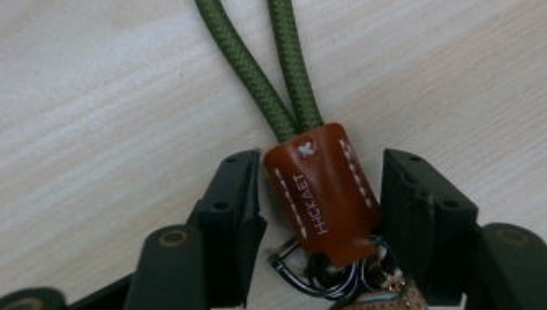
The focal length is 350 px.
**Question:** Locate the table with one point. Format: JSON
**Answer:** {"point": [70, 80]}

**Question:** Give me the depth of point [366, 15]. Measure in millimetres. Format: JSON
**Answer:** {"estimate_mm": 110}

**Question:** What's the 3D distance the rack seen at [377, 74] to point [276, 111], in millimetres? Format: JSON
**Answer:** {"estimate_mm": null}

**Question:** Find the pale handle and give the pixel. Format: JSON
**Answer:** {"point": null}

